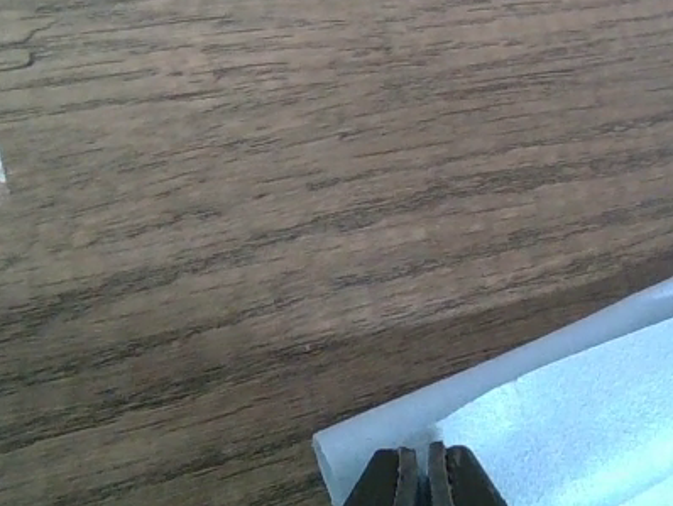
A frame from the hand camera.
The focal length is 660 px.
Tell me the distance from the viewpoint to the point at column 452, row 256.
[A] 138 mm [B] 267 mm
A
Tell me the distance from the viewpoint to the point at column 567, row 139.
[A] 318 mm [B] 150 mm [C] 218 mm [D] 103 mm
B
Tell me the distance from the viewpoint to the point at column 85, row 359.
[A] 70 mm [B] 122 mm
B
Tell me the distance from the viewpoint to the point at column 428, row 407.
[A] 120 mm [B] 175 mm
A
